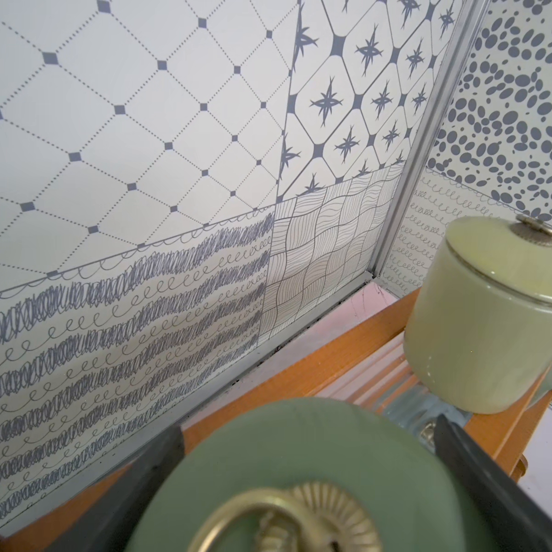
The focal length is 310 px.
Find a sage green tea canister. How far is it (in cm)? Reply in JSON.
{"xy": [510, 292], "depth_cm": 14.3}
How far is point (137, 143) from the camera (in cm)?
24.1
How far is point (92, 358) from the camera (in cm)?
30.8
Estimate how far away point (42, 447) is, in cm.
31.8
